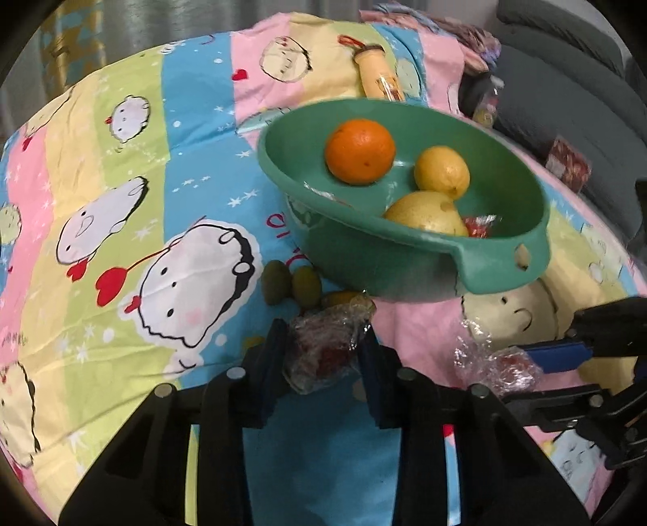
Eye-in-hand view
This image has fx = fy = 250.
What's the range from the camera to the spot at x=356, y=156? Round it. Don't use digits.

Eight inches.

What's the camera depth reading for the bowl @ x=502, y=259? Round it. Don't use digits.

Three inches.

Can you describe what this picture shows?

Black gripper jaws hold a plastic-wrapped item over a colourful cartoon-print cloth, with a green basin of fruit, some small green fruits and other wrapped items nearby.

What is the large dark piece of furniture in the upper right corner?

A grey sofa

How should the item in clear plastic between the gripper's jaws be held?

Gently, without crushing it

